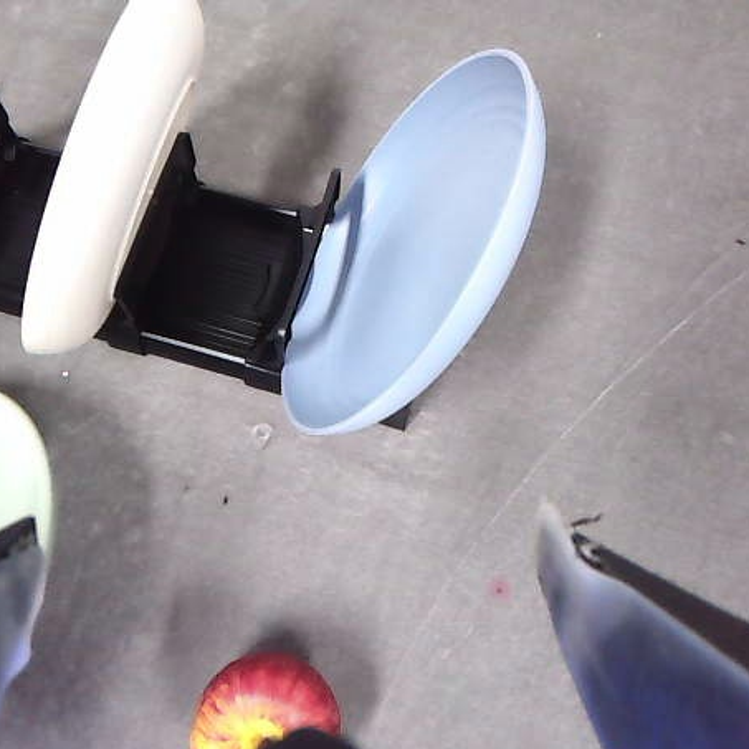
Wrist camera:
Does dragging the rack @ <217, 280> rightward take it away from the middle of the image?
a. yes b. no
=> b.
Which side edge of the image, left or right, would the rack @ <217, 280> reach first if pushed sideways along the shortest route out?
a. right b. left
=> b.
